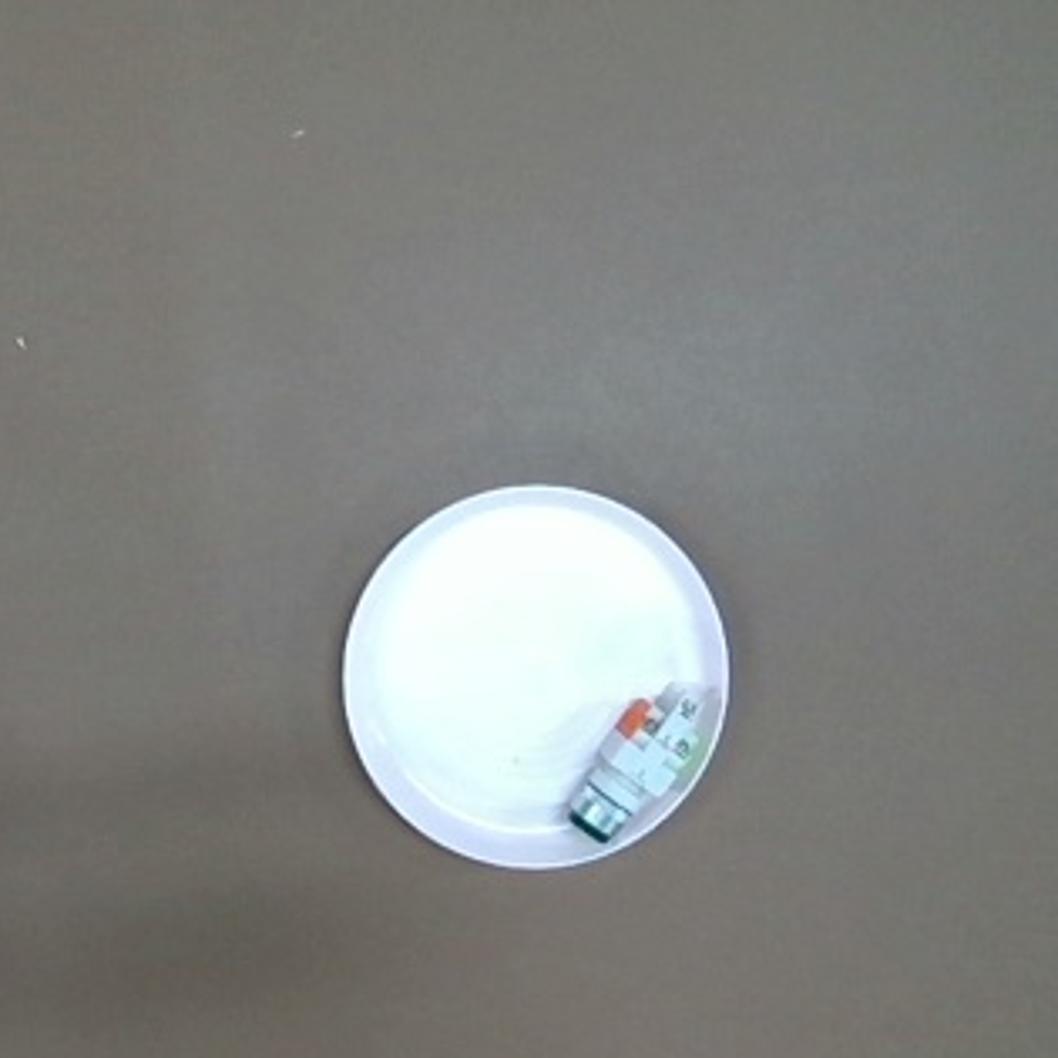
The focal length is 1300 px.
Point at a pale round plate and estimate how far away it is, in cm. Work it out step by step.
Location: (539, 609)
Endpoints: (344, 678), (727, 678)
Span in pixels = 727 - 344 = 383 px
True span: about 18.5 cm
Distance from the camera = focal length * true span / span in pixels = 1300 * 18.5 / 383 = 62.8 cm
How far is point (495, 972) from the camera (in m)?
0.653
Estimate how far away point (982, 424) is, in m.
0.627
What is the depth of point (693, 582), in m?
0.623
